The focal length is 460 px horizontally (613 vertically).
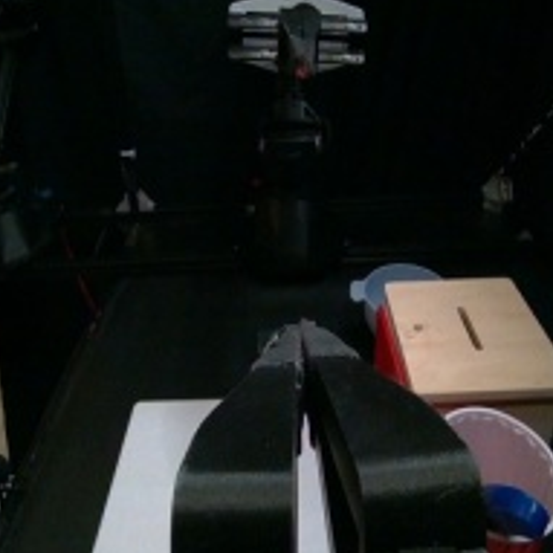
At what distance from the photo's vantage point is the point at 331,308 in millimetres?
734

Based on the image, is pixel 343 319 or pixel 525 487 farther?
pixel 343 319

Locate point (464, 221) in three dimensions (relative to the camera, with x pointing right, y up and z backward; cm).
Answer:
(38.7, 8.4, -93.3)

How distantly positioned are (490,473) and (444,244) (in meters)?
0.467

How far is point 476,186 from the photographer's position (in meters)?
0.976

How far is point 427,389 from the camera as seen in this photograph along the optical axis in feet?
1.398

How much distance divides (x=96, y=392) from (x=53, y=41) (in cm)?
56.7

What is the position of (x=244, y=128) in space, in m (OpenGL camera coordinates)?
(-0.065, 0.226, -0.936)

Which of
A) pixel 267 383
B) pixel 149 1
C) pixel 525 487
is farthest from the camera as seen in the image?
pixel 149 1

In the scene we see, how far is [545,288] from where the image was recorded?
76.2 centimetres

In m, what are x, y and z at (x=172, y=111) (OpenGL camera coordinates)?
(-0.209, 0.248, -0.918)

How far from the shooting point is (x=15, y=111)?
854mm

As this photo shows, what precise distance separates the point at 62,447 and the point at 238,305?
31.7cm

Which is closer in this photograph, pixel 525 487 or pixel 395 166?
pixel 525 487

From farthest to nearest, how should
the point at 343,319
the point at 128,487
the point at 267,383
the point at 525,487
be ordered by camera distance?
the point at 343,319 → the point at 128,487 → the point at 525,487 → the point at 267,383

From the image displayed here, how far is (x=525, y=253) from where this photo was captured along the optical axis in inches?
32.66

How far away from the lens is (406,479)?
0.071m

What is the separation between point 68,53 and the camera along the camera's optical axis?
0.891 meters

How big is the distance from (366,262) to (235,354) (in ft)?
0.974

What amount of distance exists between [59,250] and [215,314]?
0.351 m

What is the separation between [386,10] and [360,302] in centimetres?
45.6

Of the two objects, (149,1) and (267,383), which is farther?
(149,1)

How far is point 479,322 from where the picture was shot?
499mm
